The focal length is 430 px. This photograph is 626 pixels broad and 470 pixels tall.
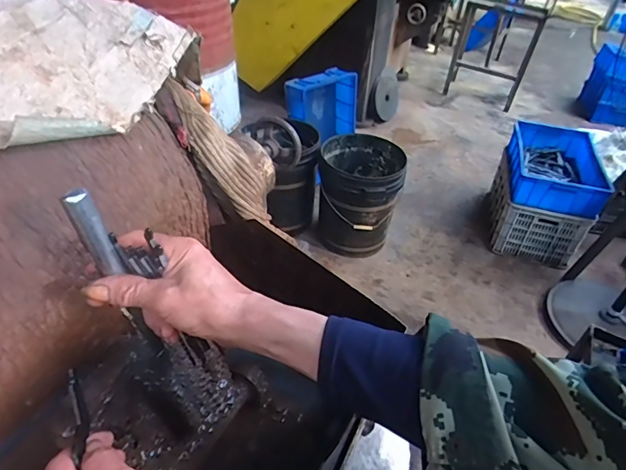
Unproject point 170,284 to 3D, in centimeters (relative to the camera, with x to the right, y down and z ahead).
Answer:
(-11.2, 3.9, 34.8)

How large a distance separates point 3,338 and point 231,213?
0.327 m

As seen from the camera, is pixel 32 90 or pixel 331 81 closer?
pixel 32 90

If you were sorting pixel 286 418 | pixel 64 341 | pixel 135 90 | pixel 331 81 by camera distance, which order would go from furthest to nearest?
pixel 331 81 > pixel 286 418 > pixel 135 90 > pixel 64 341

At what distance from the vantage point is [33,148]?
413mm

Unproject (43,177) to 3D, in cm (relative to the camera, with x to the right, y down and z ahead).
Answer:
(-24.6, -5.2, 41.0)

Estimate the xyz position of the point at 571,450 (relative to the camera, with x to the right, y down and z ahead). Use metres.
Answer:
(0.167, 0.140, 0.271)

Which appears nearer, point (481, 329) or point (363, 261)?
point (481, 329)

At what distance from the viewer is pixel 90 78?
48.3 centimetres

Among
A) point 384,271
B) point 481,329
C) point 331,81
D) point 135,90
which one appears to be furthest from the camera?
point 331,81

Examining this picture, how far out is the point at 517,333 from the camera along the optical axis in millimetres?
1648

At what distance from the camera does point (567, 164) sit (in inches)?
77.66

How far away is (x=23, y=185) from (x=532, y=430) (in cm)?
45.3

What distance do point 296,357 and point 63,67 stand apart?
387mm

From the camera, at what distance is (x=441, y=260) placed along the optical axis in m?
1.990

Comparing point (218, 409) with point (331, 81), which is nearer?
point (218, 409)

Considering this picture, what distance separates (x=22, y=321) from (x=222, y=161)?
29.7 cm

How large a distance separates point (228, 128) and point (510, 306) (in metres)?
1.467

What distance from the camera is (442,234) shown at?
2.149 m

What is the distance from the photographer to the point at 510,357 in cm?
32.0

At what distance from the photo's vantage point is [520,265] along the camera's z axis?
1945mm

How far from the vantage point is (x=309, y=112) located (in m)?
2.320

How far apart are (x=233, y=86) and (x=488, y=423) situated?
77.27 inches
